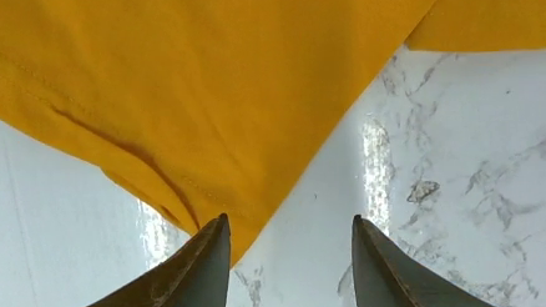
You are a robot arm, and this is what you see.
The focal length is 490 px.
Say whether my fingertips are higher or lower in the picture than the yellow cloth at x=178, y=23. lower
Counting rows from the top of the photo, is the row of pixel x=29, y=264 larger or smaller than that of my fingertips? larger
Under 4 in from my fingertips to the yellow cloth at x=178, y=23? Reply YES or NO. YES
